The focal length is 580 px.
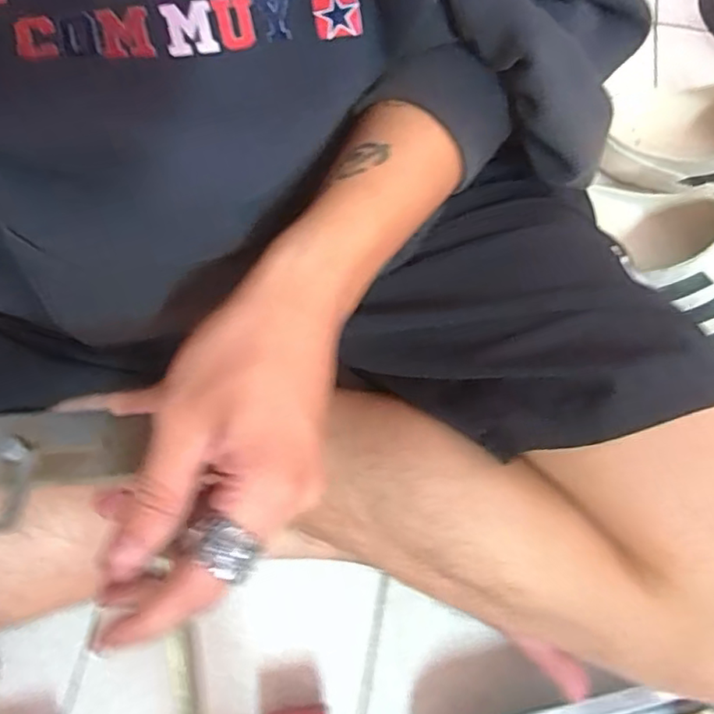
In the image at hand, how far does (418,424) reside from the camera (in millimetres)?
317

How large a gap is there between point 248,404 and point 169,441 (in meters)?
0.032

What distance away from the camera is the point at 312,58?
0.851ft

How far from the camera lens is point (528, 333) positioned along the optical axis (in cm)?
32.3

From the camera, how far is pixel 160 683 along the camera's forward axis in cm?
41.7

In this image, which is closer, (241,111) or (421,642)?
(241,111)

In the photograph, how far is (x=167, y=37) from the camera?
252mm

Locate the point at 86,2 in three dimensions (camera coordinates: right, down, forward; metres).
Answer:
(-0.115, -0.152, 0.246)

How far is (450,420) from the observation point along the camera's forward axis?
0.318m

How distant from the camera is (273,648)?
16.65 inches

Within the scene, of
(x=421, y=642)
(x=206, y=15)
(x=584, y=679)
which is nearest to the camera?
(x=206, y=15)

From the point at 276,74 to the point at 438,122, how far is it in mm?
77

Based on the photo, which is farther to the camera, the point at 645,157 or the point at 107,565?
the point at 645,157

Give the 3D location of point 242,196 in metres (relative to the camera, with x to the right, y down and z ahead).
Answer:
(-0.051, -0.073, 0.260)

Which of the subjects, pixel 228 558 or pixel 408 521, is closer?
pixel 228 558

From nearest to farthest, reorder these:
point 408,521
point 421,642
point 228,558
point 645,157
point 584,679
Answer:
point 228,558 → point 408,521 → point 584,679 → point 421,642 → point 645,157

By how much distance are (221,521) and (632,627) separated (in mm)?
197

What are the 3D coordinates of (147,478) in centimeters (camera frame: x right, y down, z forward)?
(-7.7, 4.5, 21.7)

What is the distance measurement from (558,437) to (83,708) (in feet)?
1.199

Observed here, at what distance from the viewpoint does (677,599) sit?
0.838 ft

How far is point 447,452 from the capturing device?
30.6 centimetres

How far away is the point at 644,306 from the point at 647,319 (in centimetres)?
1.0

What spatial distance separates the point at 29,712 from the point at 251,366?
1.123ft
